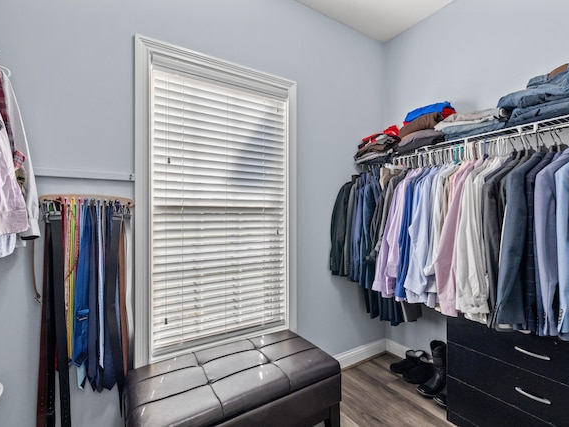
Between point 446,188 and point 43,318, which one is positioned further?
point 446,188

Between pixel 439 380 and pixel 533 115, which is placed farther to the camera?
pixel 439 380

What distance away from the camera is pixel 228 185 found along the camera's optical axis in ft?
6.28

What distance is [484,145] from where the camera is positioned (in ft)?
6.12

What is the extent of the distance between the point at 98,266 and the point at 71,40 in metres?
1.12

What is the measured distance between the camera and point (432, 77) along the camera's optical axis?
2405mm

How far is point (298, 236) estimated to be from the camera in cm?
222

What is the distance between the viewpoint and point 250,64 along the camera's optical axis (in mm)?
1985

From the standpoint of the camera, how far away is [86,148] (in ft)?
4.79

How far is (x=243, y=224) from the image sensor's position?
1.99m

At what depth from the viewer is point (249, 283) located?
2.00 meters

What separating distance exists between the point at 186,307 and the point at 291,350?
669 mm

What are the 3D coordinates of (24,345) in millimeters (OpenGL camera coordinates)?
(-1193, -605, -1314)

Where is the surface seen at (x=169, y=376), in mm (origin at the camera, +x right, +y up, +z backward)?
(-567, -800, -1435)

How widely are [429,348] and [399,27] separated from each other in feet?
8.68

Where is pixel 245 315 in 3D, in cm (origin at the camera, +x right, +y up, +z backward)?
(-27, -69, -199)

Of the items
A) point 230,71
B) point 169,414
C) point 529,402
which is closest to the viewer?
point 169,414

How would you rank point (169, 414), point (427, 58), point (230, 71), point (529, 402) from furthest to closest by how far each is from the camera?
point (427, 58) > point (230, 71) > point (529, 402) > point (169, 414)

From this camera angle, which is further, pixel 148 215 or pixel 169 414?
pixel 148 215

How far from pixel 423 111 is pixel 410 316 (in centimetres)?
147

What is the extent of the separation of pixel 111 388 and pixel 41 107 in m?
1.42

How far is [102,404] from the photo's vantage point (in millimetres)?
1482

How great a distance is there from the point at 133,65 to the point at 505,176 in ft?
6.51
